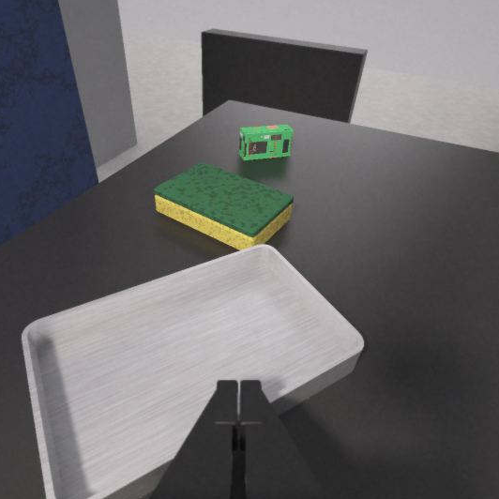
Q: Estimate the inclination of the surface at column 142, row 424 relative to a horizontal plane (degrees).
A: 0
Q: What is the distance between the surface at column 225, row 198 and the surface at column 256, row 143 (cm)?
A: 12.8
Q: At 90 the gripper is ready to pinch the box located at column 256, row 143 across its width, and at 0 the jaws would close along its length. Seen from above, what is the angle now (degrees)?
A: 18
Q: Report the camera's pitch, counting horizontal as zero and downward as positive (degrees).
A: 40
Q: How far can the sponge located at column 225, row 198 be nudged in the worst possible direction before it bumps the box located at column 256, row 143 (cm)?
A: 6.8
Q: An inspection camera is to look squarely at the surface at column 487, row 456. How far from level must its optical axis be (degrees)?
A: 90
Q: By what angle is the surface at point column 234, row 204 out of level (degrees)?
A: 0
